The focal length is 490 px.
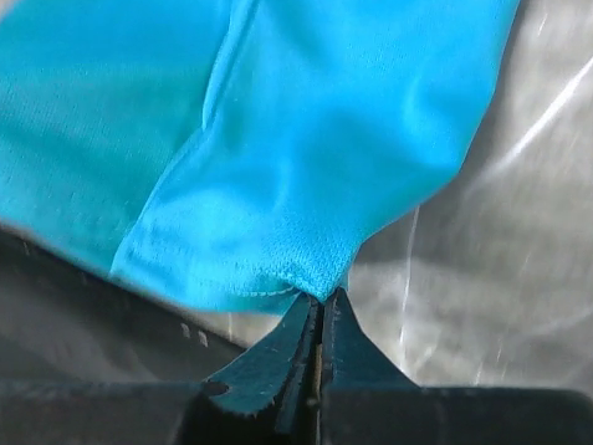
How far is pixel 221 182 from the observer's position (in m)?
0.175

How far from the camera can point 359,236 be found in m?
0.147

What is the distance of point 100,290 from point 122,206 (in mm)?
119

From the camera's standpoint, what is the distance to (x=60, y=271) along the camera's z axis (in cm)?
29.7

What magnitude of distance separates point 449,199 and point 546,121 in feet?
0.149

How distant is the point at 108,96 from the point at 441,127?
0.127 meters

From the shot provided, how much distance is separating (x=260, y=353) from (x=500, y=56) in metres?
0.141

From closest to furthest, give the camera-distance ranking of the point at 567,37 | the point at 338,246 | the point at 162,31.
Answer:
1. the point at 338,246
2. the point at 567,37
3. the point at 162,31

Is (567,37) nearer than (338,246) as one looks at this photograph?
No

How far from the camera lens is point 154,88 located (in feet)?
0.662

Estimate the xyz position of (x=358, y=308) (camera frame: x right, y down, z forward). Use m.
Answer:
(0.028, 0.039, 0.216)

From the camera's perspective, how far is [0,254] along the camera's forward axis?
1.042ft

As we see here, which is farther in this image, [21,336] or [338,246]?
[21,336]

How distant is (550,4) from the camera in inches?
6.55

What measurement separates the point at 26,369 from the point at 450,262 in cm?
27.3

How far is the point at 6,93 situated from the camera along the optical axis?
184 millimetres

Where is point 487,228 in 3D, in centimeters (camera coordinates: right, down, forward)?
(7.5, 0.2, 18.6)

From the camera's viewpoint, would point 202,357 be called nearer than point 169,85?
No

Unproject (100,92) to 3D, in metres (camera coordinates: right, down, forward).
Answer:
(-0.074, -0.049, 0.195)

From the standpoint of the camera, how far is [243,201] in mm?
162

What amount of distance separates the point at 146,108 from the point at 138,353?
0.143m

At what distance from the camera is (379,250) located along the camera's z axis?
208mm

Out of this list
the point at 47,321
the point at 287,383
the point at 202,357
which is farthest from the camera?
the point at 47,321
